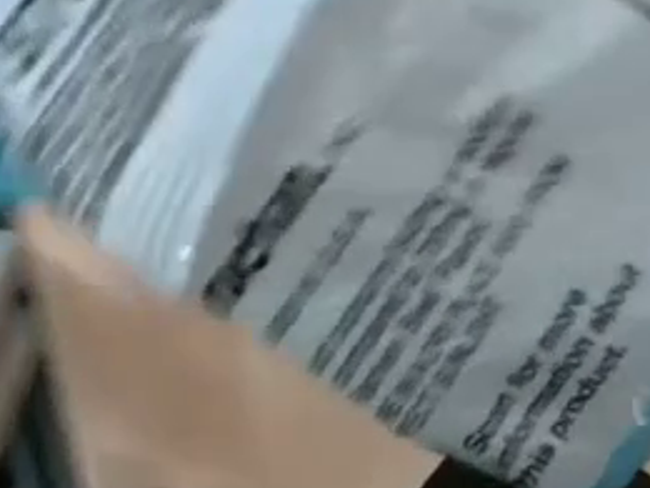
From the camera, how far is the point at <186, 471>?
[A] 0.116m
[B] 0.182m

[B] 0.182m

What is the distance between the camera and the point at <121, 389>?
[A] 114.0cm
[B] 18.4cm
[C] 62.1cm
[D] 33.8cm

[B] 18.4cm

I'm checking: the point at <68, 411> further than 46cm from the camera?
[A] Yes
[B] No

[B] No

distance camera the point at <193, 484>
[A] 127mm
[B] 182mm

[B] 182mm

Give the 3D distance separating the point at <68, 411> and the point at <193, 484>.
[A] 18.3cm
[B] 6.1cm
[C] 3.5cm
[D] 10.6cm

[C] 3.5cm

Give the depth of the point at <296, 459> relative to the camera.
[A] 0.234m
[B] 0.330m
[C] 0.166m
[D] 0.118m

[C] 0.166m

